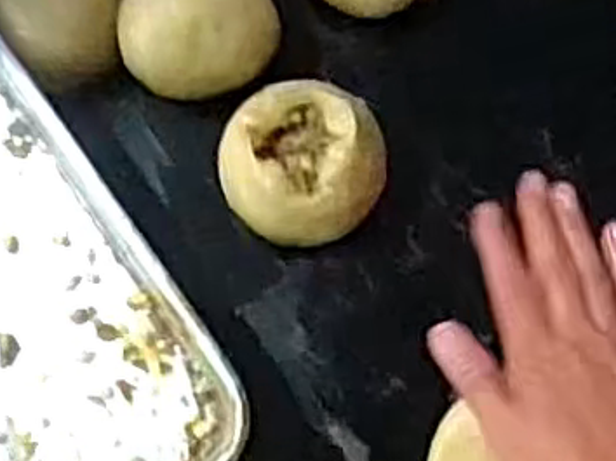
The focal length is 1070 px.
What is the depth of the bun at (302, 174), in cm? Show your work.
Edges: (216, 163), (387, 163)
Real span ~ 8.2 cm
Apparent span = 387 - 216 = 171 px
Depth = focal length * real span / apparent span = 1070 * 8.2 / 171 = 51.3 cm
